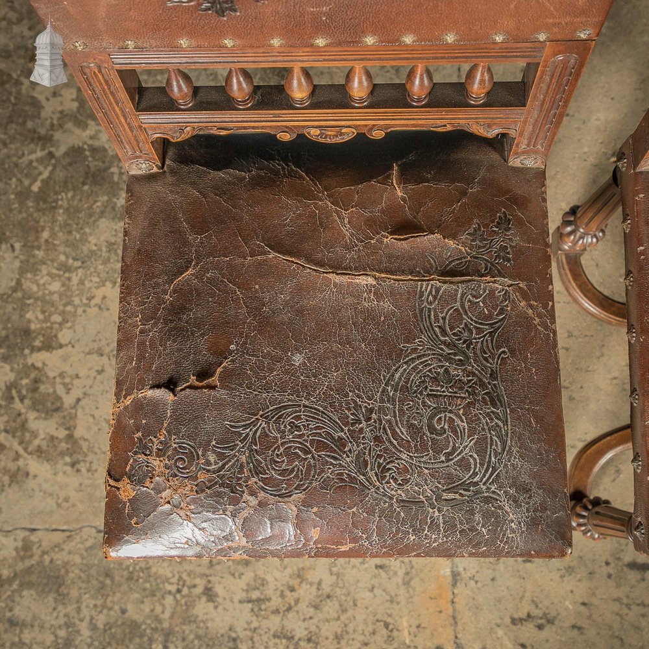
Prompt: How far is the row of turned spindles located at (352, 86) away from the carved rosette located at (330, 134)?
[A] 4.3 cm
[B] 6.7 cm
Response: [B] 6.7 cm

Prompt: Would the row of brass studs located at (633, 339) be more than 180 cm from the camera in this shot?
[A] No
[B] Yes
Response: [A] No

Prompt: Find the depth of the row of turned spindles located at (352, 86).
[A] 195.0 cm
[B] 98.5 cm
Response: [B] 98.5 cm

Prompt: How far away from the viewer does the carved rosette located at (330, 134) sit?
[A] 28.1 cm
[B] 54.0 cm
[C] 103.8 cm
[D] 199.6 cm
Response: [C] 103.8 cm

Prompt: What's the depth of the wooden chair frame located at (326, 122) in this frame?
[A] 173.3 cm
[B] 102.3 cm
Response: [B] 102.3 cm

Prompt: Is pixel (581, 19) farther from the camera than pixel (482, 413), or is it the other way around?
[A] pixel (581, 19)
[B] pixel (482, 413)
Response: [B] pixel (482, 413)

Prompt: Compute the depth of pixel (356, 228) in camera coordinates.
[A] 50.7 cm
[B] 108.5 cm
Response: [B] 108.5 cm

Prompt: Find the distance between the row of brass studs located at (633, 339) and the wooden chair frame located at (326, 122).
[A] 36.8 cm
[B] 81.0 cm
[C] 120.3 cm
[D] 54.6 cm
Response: [A] 36.8 cm

